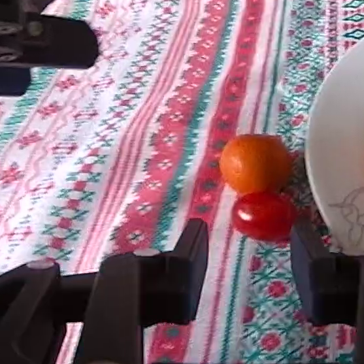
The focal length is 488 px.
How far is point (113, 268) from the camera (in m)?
0.087
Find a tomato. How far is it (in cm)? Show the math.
Location: (262, 214)
Opposite edges: (262, 240), (266, 193)
Apparent span = √((266 − 262)² + (240 − 193)²) = 47 px
Physical span ≈ 1.8 cm
Distance from the camera = focal length × physical span ÷ apparent span = 488 × 1.8 ÷ 47 = 18.7 cm
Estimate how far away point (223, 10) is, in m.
0.336
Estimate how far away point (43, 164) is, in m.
0.256
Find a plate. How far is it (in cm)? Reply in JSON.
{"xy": [355, 95], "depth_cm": 22.2}
